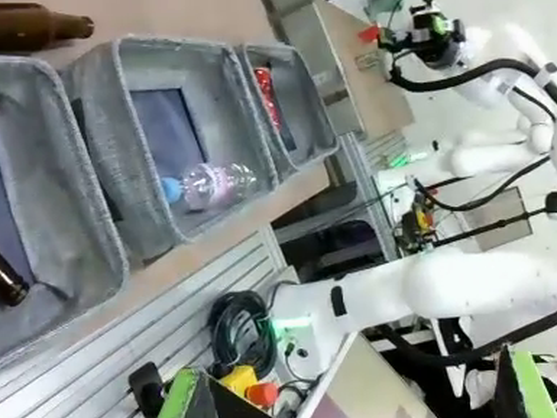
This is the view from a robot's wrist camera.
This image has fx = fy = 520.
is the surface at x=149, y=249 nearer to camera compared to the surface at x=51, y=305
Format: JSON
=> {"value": false}
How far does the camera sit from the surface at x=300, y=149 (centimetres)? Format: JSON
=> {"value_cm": 103.8}
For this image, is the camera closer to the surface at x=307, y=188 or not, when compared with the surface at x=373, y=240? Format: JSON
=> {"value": true}
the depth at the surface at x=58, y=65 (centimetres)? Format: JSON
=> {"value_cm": 54.5}
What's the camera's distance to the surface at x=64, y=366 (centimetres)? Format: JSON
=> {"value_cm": 59.7}
